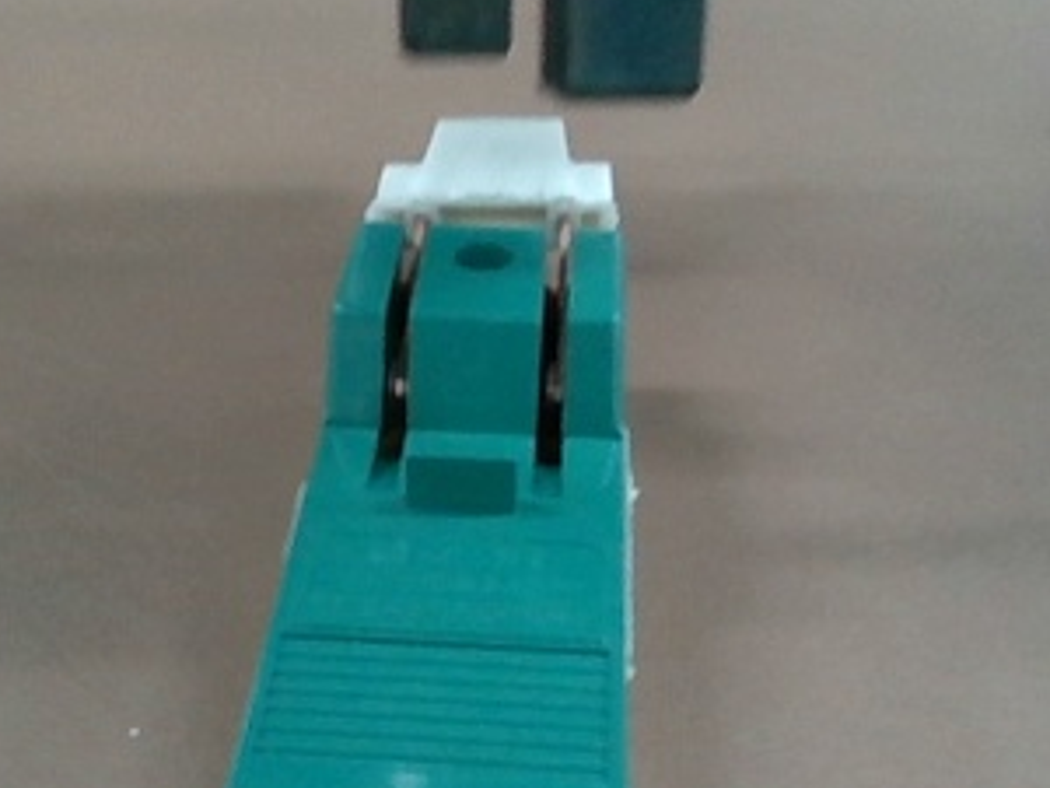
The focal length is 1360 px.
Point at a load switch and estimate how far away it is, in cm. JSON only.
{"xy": [442, 684], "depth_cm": 15.6}
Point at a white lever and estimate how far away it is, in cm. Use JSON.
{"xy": [495, 176], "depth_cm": 21.7}
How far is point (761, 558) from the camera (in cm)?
21.8
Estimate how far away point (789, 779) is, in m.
0.182
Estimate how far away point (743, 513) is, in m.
0.227
